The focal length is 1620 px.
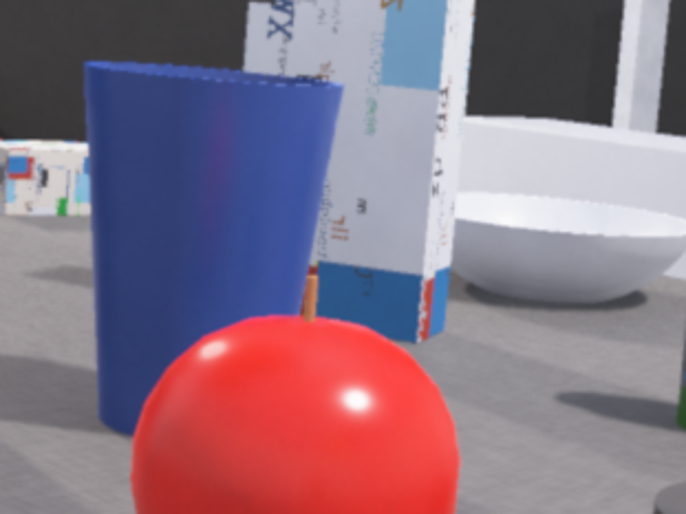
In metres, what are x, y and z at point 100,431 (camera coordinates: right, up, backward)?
(-0.077, -0.055, -0.519)

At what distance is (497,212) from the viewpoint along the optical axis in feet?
3.053

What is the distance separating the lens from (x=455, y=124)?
0.707 m

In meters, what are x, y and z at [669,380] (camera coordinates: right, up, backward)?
(0.134, -0.051, -0.666)

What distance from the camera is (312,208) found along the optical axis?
0.517 meters

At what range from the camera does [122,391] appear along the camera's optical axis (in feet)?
1.692

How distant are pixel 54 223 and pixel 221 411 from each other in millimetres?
644

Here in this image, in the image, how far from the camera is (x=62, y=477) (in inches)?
18.41

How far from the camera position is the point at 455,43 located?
2.269 feet

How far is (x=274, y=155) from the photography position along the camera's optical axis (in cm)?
49.6

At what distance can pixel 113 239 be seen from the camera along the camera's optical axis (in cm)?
50.7

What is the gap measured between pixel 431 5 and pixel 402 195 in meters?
0.082

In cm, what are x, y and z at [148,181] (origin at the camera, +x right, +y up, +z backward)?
(-5.9, 2.3, -49.5)

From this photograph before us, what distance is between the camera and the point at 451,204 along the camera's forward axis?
2.349 feet
